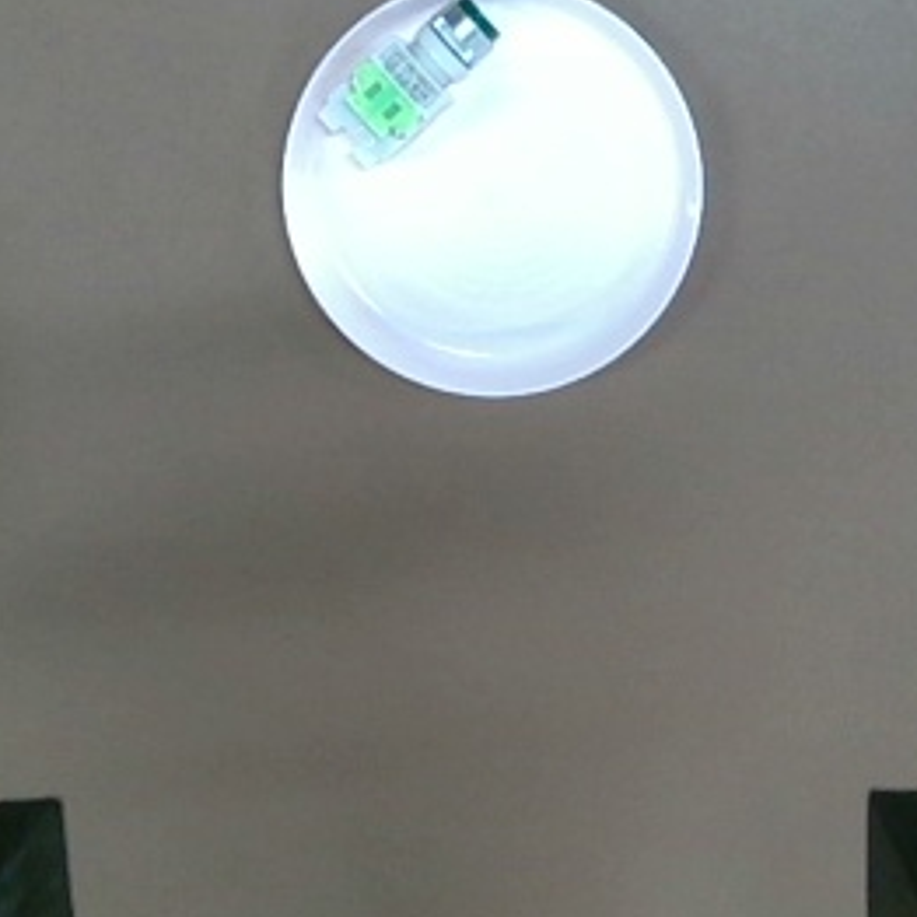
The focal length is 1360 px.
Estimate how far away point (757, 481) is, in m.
0.632
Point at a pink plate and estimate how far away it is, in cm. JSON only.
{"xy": [551, 271], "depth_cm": 61.4}
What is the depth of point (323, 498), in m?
0.639
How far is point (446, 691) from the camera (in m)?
0.654
